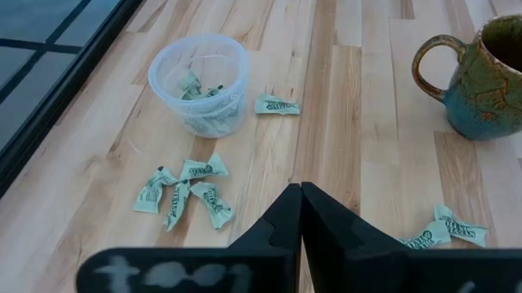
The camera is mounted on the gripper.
Question: How far sideways must you move the gripper to be aligned with the glazed mug at column 496, row 96 (millimetres)?
Answer: right: 195

Question: What's the distance from my viewpoint to the glazed mug at column 496, row 96 (millimetres)?
Answer: 259

Question: in my own camera frame should I move up or down so I'm pointing straight at the pale green-and-white wrapper at column 466, row 231
Answer: down

